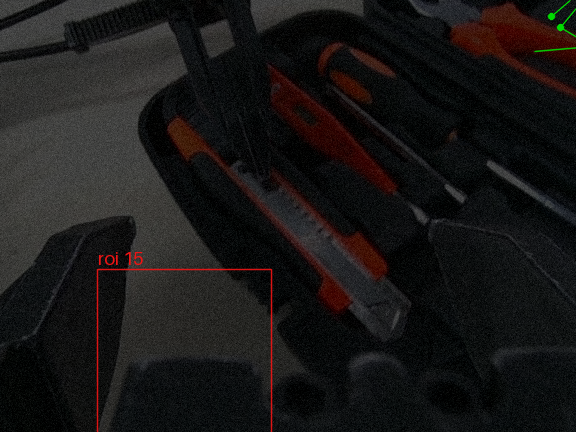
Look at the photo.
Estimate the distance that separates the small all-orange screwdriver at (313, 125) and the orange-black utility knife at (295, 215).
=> About 54 mm.
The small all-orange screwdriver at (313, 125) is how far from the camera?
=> About 231 mm from the camera.
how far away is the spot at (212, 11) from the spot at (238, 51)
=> Looks like 18 mm.
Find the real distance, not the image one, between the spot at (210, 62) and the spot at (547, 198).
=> Straight line: 145 mm.
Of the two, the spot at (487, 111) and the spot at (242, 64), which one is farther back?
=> Looks like the spot at (487, 111).
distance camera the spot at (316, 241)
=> The camera is 192 mm from the spot at (316, 241).
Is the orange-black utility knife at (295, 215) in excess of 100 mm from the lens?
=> yep
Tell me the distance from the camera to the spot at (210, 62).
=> Depth: 187 mm.
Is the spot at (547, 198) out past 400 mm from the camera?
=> nope
